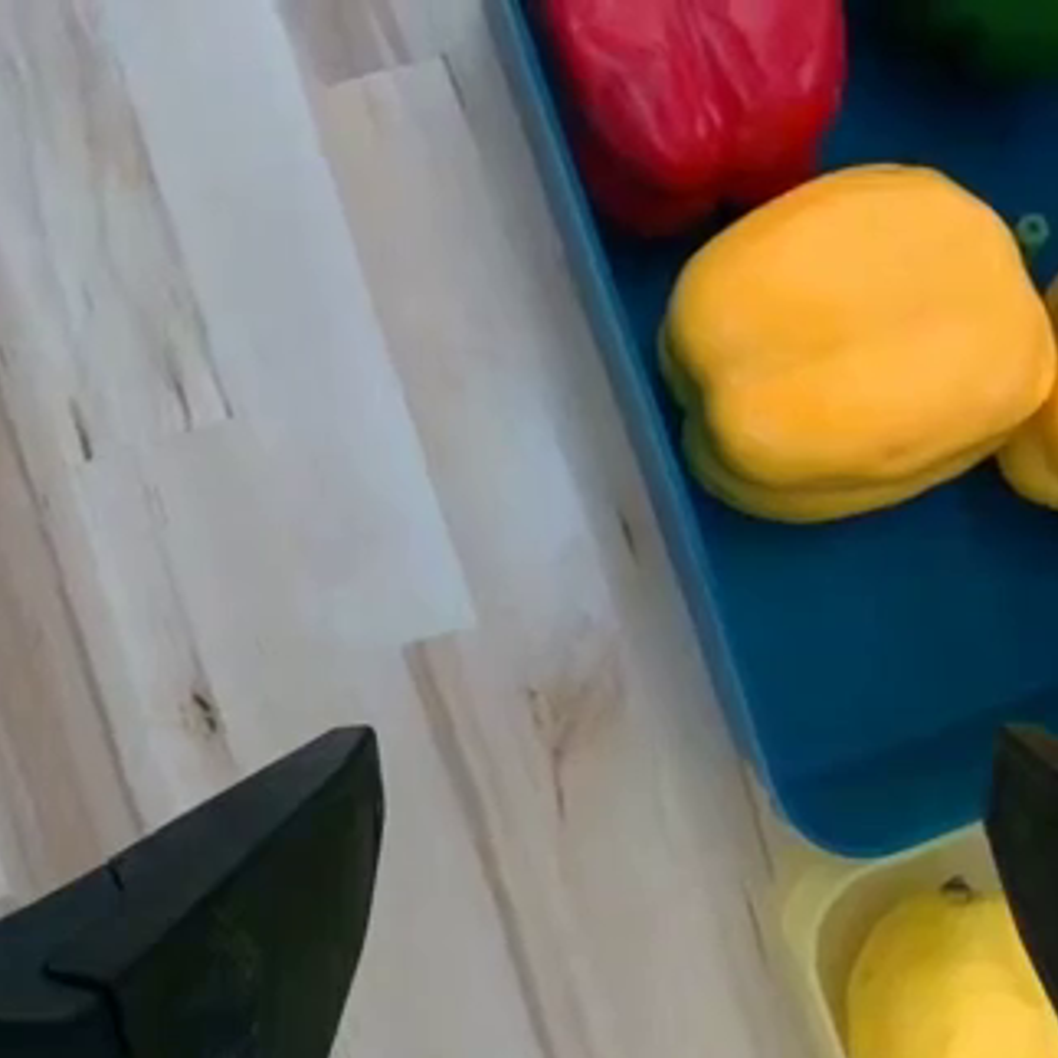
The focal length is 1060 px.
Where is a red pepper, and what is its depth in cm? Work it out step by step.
Location: (699, 80)
Edges: (571, 117), (830, 117)
Span in pixels = 830 - 571 = 259 px
Physical span: about 5.7 cm
Depth = focal length * physical span / span in pixels = 1060 * 5.7 / 259 = 23.3 cm
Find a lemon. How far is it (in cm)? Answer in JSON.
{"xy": [954, 1036], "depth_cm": 23.5}
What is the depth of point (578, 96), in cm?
23.2
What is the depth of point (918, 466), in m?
0.225
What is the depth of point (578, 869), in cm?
27.4
